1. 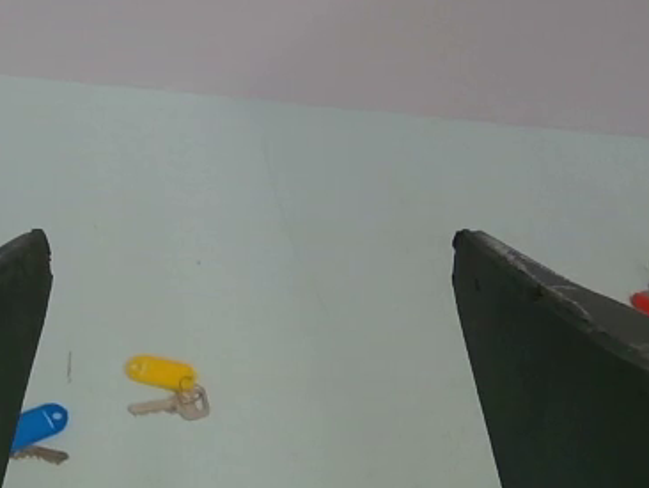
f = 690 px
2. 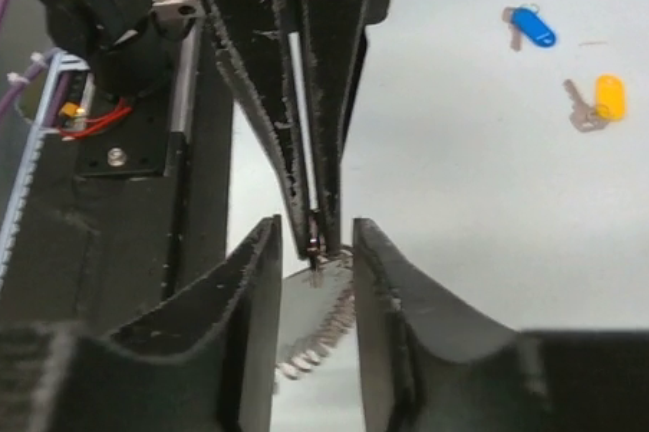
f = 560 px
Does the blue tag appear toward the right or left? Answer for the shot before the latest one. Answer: Left.
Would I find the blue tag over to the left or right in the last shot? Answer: Right.
